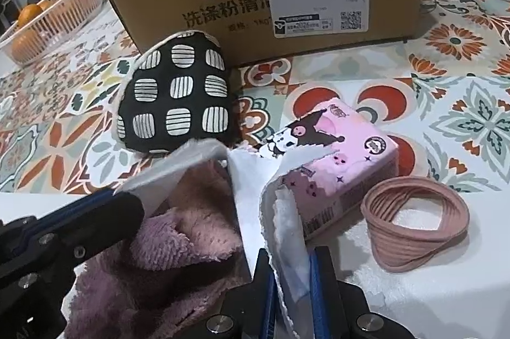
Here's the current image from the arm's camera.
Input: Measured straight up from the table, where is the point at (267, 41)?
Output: ~21 mm
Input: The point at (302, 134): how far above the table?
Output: ~29 mm
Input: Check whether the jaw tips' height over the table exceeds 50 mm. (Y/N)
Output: N
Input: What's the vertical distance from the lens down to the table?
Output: ~154 mm
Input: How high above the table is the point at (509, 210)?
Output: ~0 mm
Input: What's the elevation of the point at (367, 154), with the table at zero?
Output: ~27 mm
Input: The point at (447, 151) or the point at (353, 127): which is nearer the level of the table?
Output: the point at (447, 151)
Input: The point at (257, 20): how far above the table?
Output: ~42 mm
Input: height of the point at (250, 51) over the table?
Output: ~16 mm
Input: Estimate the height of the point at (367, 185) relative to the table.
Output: ~15 mm
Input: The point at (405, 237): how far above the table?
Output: ~19 mm
